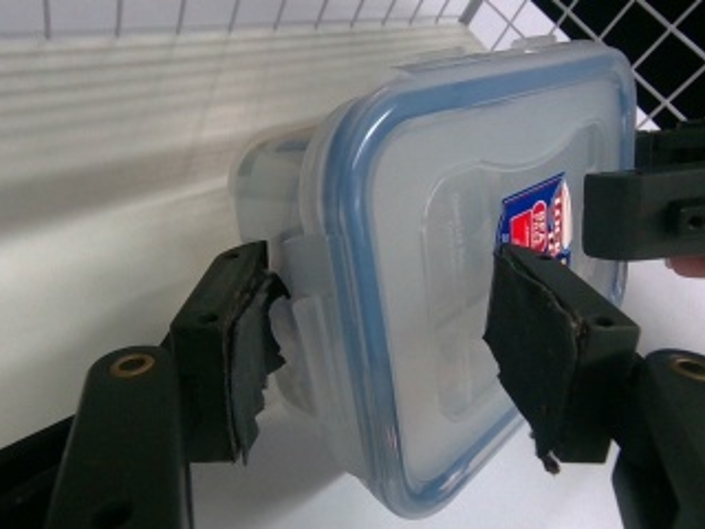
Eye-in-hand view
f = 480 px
the point at column 446, row 261 vs the point at column 569, row 338, which is further away The point at column 446, row 261.
Compute the depth of the point at column 441, row 133 in camera coordinates. 9 cm.
Tell me how far it is between the point at column 474, row 104 and the point at column 446, row 261. 3 cm.
What's the camera depth reading for the point at column 474, row 104? 9 cm.
Compare the point at column 285, row 329 with the point at column 351, row 340: which one is closer to the camera? The point at column 351, row 340.
Depth to the point at column 344, row 265, please. 8 cm.
